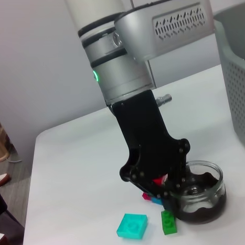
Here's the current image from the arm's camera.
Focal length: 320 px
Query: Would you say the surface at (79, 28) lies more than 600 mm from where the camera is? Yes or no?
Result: no
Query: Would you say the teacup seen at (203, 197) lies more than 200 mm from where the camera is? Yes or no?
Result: yes
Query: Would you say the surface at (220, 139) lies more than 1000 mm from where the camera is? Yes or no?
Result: no
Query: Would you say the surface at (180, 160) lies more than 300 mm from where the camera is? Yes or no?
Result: yes
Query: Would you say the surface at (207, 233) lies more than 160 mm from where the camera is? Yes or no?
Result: yes
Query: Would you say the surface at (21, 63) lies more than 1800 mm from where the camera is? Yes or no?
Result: no
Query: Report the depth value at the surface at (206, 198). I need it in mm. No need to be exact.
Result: around 375 mm
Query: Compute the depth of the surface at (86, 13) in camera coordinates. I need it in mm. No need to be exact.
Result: around 334 mm
